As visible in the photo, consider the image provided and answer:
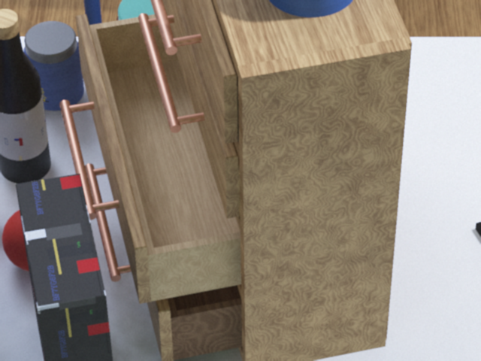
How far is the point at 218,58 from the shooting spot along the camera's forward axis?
5.131 ft

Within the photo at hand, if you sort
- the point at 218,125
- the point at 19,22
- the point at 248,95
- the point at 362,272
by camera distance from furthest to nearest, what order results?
the point at 19,22 > the point at 362,272 > the point at 218,125 > the point at 248,95

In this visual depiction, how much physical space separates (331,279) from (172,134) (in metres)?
0.266

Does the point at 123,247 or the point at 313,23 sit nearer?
the point at 313,23

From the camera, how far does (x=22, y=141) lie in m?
1.976

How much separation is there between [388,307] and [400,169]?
0.731 feet

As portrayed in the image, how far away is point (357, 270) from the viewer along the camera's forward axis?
1759 mm

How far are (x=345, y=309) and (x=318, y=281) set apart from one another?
6.2 centimetres

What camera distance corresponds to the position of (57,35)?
6.748 feet

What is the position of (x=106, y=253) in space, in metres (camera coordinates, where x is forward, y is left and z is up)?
(1.875, 0.143, -0.078)

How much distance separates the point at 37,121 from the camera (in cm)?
196.9

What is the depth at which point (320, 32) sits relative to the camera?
1.560 meters

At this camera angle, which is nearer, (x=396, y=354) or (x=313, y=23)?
(x=313, y=23)

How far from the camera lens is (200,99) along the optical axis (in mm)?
1725

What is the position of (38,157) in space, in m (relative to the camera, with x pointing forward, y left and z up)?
(2.007, 0.230, 0.026)

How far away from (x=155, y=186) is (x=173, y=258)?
15.8cm

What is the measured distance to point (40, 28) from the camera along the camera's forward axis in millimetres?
2066

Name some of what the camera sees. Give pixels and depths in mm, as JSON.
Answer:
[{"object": "box", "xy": [64, 270], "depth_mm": 1651}]
